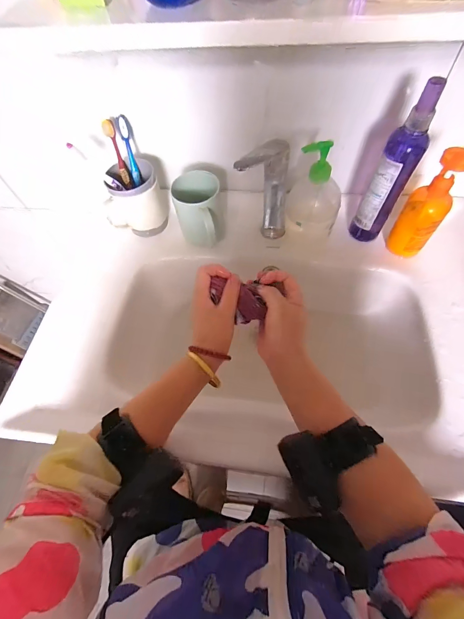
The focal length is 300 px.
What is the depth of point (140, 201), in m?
0.496
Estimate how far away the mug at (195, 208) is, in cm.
50.5
